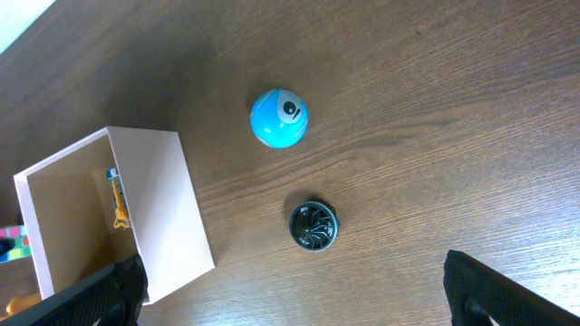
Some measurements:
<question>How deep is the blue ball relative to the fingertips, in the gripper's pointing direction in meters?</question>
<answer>0.202 m</answer>
